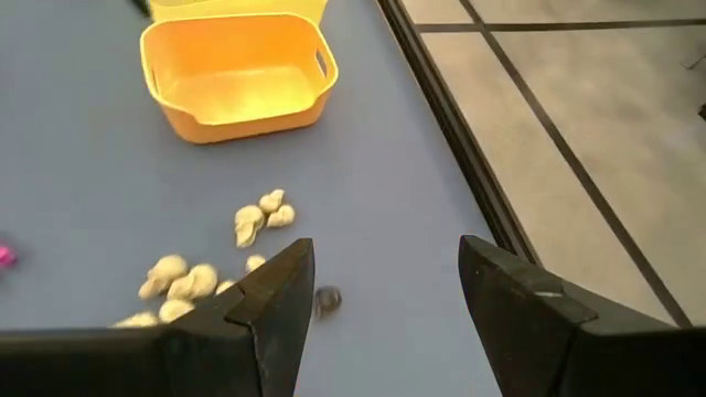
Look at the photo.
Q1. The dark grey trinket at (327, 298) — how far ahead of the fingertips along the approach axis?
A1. 127mm

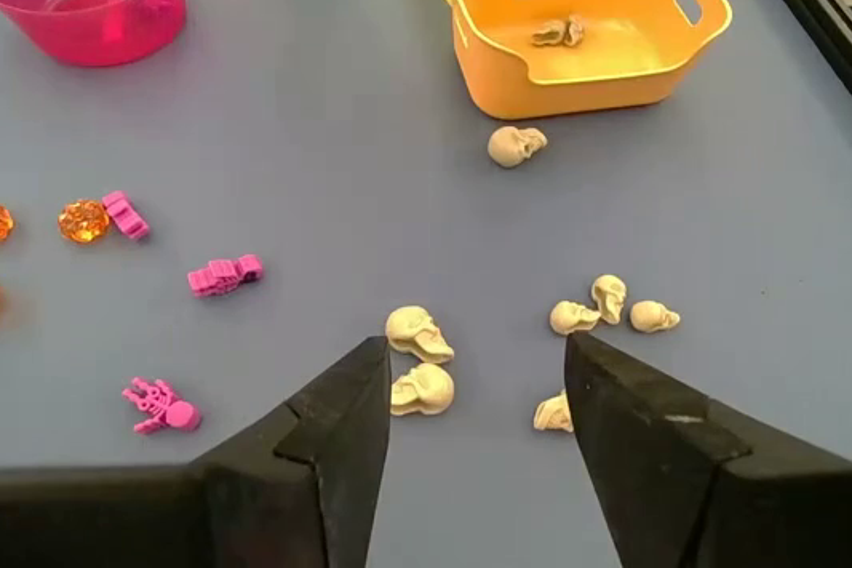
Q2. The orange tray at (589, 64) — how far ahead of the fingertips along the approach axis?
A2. 284mm

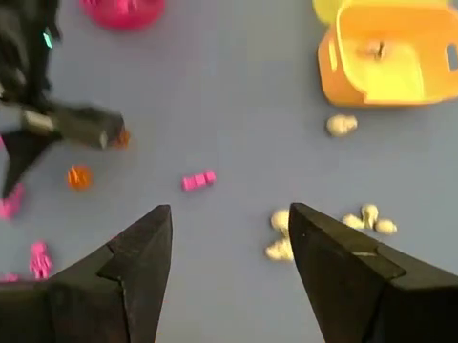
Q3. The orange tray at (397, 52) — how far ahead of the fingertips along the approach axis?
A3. 317mm

